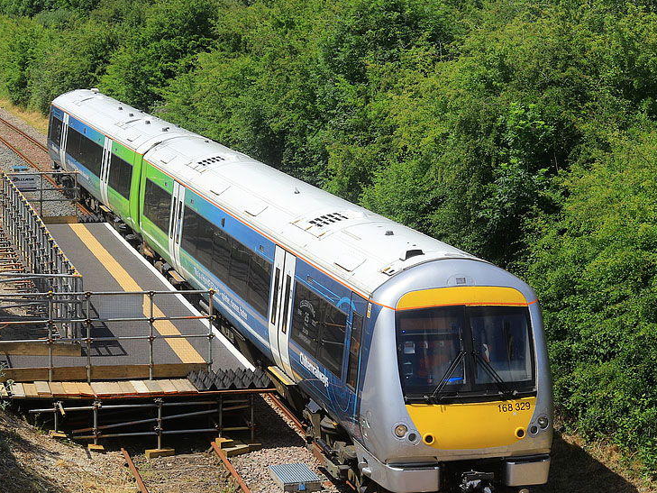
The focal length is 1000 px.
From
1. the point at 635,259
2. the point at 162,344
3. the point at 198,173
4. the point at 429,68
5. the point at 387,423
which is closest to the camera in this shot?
the point at 387,423

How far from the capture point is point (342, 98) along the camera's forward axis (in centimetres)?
2436

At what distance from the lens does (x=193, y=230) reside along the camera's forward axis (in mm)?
17914

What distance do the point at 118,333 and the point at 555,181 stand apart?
23.7ft

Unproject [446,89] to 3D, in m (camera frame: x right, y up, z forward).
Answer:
(2.06, 2.75, 17.61)

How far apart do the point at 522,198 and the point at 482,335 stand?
5644 mm

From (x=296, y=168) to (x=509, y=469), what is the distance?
17.0 meters

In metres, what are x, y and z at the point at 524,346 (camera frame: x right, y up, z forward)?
(2.15, -1.10, 11.11)

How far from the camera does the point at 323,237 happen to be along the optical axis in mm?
13277

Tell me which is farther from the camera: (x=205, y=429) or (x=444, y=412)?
(x=205, y=429)

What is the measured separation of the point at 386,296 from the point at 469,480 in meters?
2.14

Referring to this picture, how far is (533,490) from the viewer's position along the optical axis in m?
13.0

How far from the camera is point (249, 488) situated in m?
12.4

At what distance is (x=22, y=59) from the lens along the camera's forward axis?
5420 cm

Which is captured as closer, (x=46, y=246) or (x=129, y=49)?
(x=46, y=246)

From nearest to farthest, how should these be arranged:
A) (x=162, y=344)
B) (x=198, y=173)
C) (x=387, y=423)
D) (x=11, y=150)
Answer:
(x=387, y=423)
(x=162, y=344)
(x=198, y=173)
(x=11, y=150)

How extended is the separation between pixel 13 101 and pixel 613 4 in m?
37.8

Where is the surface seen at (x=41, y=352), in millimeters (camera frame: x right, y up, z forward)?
(-4147, -1534, 14360)

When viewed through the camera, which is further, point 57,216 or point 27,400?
point 57,216

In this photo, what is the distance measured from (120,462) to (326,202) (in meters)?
4.85

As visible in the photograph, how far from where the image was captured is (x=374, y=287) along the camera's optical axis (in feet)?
36.9

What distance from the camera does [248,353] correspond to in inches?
636

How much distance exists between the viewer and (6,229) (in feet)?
82.5
